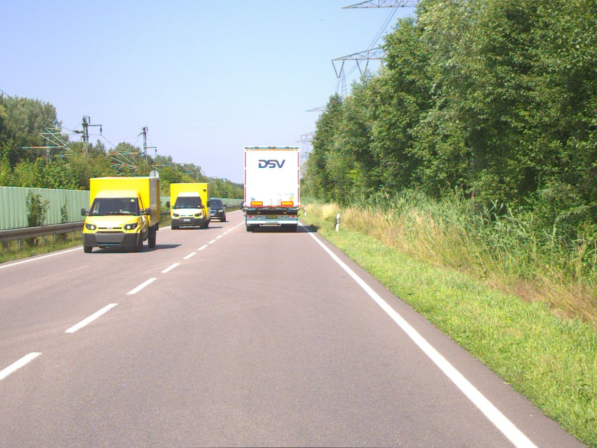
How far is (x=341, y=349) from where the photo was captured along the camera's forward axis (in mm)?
13184

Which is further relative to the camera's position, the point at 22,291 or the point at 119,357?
the point at 22,291

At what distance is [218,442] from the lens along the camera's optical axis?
8.08m

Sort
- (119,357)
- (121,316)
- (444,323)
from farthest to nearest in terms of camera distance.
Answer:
(121,316) > (444,323) > (119,357)

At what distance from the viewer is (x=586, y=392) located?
9.58 metres

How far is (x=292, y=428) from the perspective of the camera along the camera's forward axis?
8645 millimetres

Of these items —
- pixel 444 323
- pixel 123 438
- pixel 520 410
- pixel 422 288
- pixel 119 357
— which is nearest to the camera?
pixel 123 438

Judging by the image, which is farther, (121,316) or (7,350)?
(121,316)

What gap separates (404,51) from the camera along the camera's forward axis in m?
50.1

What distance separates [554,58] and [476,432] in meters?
18.1

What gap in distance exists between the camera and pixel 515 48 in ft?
102

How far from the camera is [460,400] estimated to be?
984 cm

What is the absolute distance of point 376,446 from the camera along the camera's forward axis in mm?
7963

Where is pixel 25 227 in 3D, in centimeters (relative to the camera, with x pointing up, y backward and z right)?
(-11, -3702, -793)

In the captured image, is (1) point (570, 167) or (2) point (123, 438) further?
(1) point (570, 167)

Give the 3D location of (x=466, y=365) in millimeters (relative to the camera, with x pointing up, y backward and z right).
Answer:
(-1303, -11853, 1554)

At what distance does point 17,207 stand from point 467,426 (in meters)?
29.0

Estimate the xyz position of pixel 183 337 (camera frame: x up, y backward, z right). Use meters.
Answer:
(-1.24, -14.06, -1.27)

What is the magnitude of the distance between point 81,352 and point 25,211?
998 inches

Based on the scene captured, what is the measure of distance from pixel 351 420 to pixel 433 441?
913 millimetres

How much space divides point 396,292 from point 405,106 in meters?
35.4

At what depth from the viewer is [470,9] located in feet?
115

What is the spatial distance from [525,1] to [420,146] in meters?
23.1
